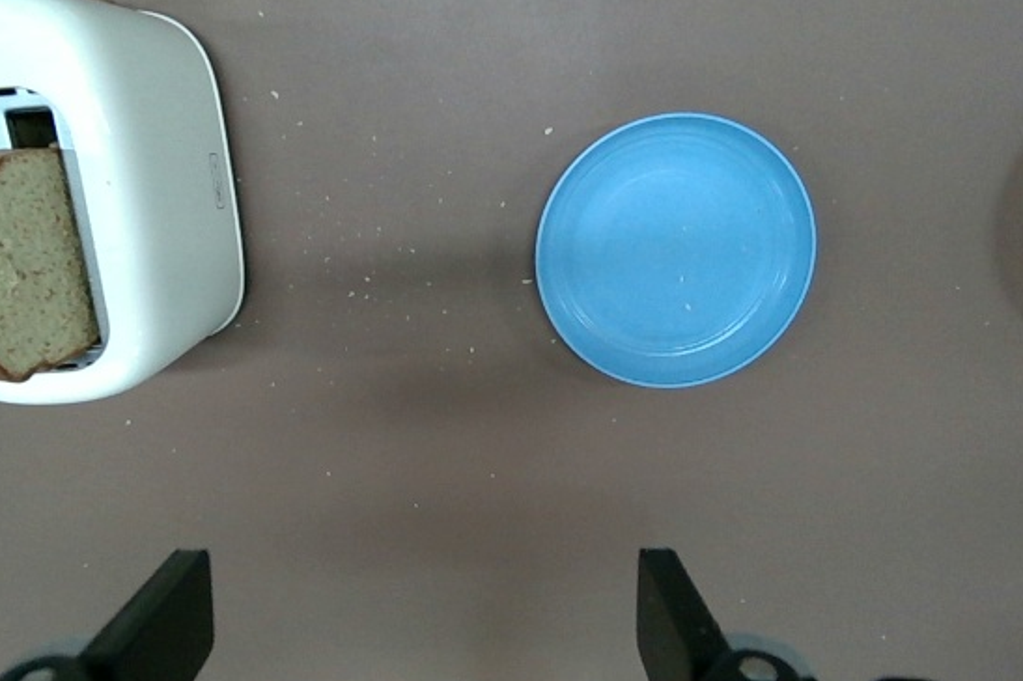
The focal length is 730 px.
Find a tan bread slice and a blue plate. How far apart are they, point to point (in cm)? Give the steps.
Tan bread slice: pixel (0, 241), depth: about 33.5 cm
Blue plate: pixel (676, 236), depth: about 52.9 cm
Gap across the image: about 37.0 cm
Depth gap = 52.9 - 33.5 = 19.4 cm
Total distance = sqrt(gap across the image^2 + depth gap^2) = sqrt(37.0^2 + 19.4^2) = 41.8 cm
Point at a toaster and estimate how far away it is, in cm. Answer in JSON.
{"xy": [4, 68], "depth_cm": 35.7}
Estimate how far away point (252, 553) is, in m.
0.608
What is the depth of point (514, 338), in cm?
55.6
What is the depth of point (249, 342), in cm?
56.1
